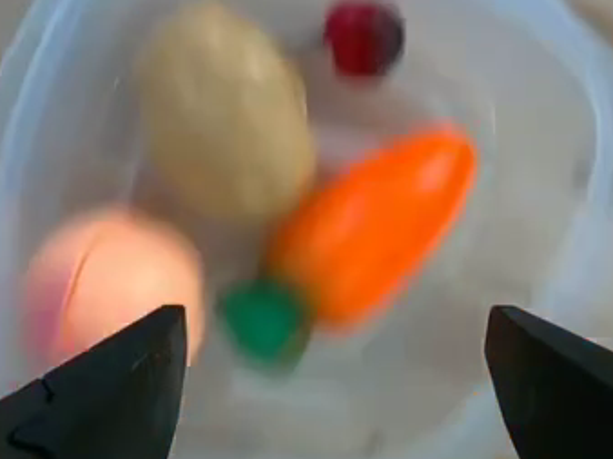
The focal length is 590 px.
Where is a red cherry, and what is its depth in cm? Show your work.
Location: (363, 33)
Edges: (323, 35), (403, 35)
Size in pixels = 403 - 323 = 80 px
Real size: about 2.2 cm
Distance = focal length * real size / size in pixels = 590 * 2.2 / 80 = 16.2 cm
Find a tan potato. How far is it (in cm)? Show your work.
Location: (223, 106)
Edges: (156, 25), (291, 210)
Size in pixels = sqrt((291 - 156)^2 + (210 - 25)^2) = 229 px
Real size: about 5.7 cm
Distance = focal length * real size / size in pixels = 590 * 5.7 / 229 = 14.7 cm
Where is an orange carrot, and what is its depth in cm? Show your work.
Location: (374, 224)
Edges: (243, 355), (463, 134)
Size in pixels = sqrt((463 - 243)^2 + (355 - 134)^2) = 312 px
Real size: about 9.2 cm
Distance = focal length * real size / size in pixels = 590 * 9.2 / 312 = 17.4 cm
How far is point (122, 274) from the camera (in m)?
0.151
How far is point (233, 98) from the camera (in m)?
0.138
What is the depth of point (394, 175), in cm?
16.5
